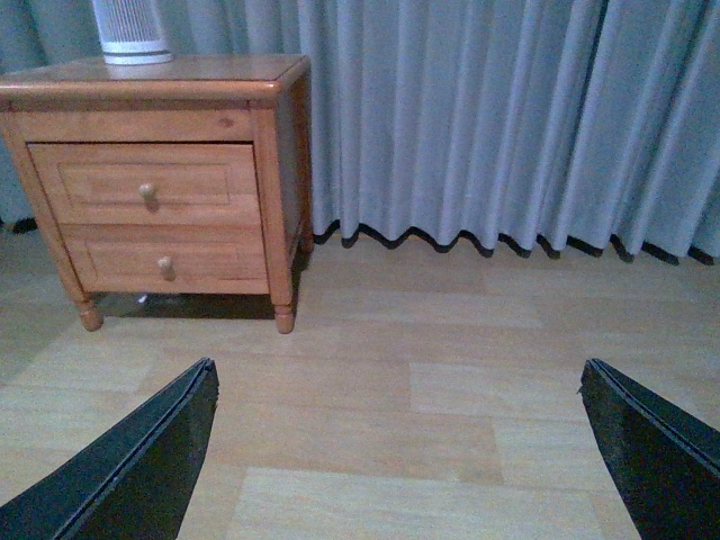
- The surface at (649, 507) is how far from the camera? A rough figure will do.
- From the lens, the surface at (649, 507) is about 0.08 m away.
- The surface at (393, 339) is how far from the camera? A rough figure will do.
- From the lens, the surface at (393, 339) is about 0.97 m away.
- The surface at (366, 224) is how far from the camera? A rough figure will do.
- From the lens, the surface at (366, 224) is about 1.27 m away.
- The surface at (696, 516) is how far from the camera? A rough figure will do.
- From the lens, the surface at (696, 516) is about 0.07 m away.
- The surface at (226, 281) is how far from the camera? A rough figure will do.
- From the lens, the surface at (226, 281) is about 0.86 m away.
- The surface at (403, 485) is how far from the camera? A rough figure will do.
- From the lens, the surface at (403, 485) is about 0.66 m away.
